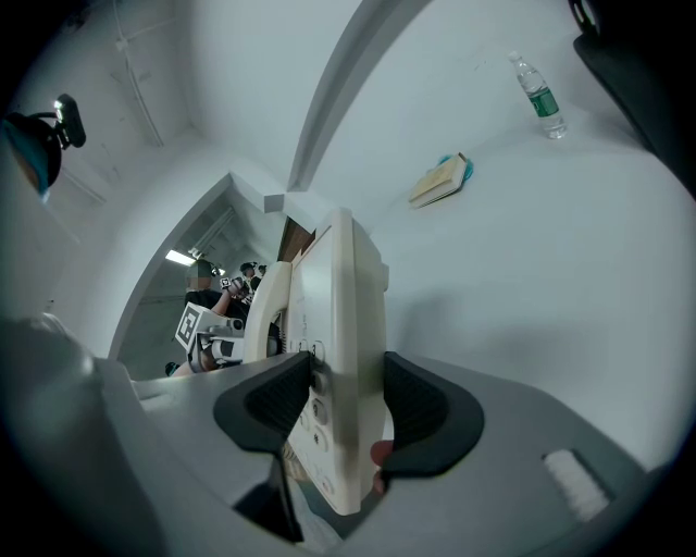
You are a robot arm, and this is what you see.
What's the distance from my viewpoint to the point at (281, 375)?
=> ~0.066 m
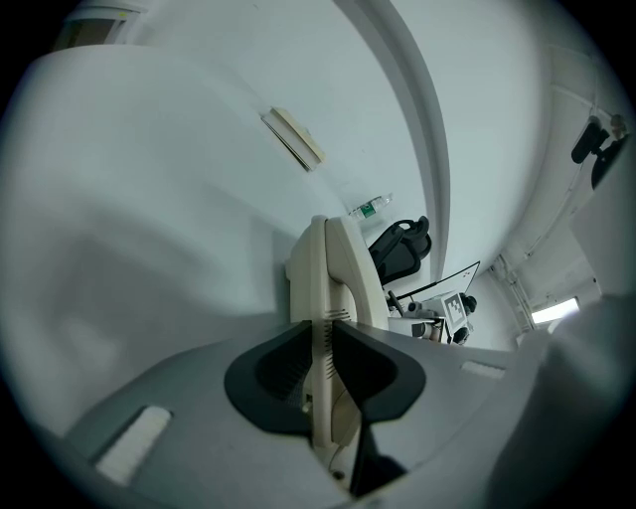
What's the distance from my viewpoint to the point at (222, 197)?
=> ~0.140 m
